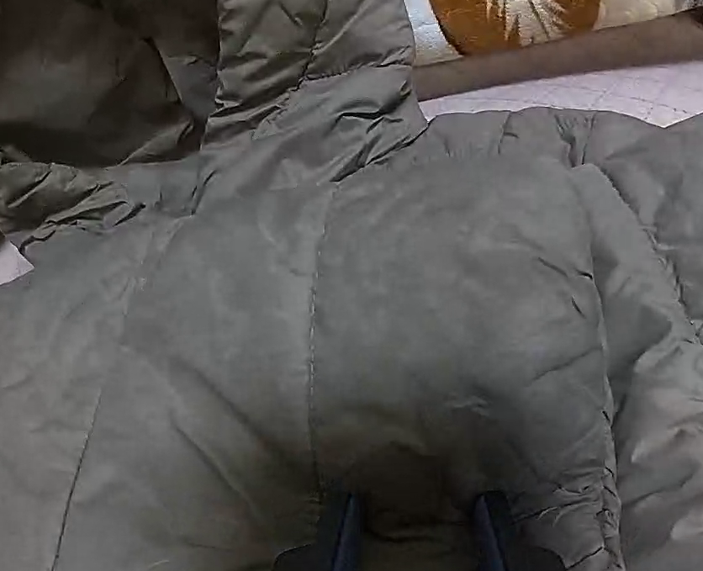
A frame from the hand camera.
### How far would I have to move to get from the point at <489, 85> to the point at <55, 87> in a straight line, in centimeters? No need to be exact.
My estimate is 27 cm.

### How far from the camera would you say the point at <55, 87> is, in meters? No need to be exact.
About 0.25 m.

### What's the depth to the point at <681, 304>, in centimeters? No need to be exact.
Depth: 11 cm.

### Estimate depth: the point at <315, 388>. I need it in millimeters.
118 mm or so.

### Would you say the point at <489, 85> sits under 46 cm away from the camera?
Yep.

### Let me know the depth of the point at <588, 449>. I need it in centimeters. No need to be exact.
Roughly 9 cm from the viewpoint.

